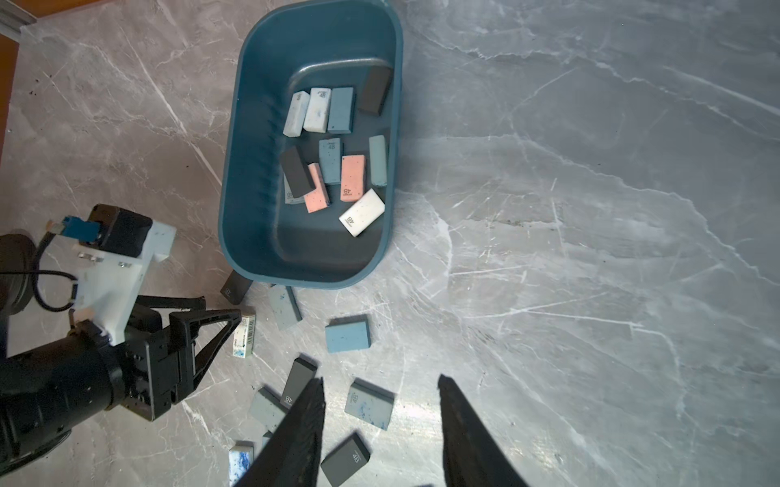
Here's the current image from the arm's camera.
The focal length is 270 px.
Counting only the direction the gripper points, the blue speckled eraser at pixel (369, 404) is ahead of the jaw tips by 4in.
To line the gripper up with the blue speckled eraser at pixel (369, 404), it should move 0in to the left and 6in down.
The gap between the jaw tips and the white sleeved eraser at pixel (364, 212) is about 8in.
Along the camera's viewing axis, the dark grey eraser at pixel (345, 460) is 10in out.
The gripper's vertical error to the dark grey eraser at pixel (345, 460), expressed in its own frame, is 8in down.
With respect to the fingers, the dark grey eraser at pixel (345, 460) is located on the left.
